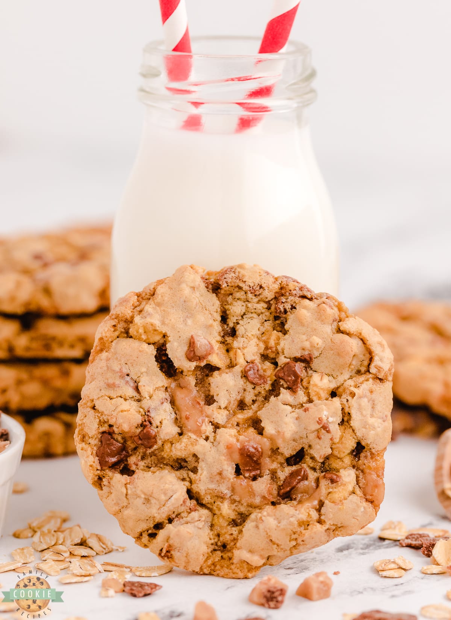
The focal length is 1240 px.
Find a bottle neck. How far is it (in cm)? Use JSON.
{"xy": [226, 85], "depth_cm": 35.1}
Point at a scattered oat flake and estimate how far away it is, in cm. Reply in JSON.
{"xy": [151, 570], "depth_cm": 33.2}
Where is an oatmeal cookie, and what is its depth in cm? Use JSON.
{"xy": [235, 418], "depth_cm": 33.3}
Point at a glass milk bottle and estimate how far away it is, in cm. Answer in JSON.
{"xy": [225, 169], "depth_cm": 35.4}
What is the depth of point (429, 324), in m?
0.460
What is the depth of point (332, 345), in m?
0.333
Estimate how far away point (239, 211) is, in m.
0.355
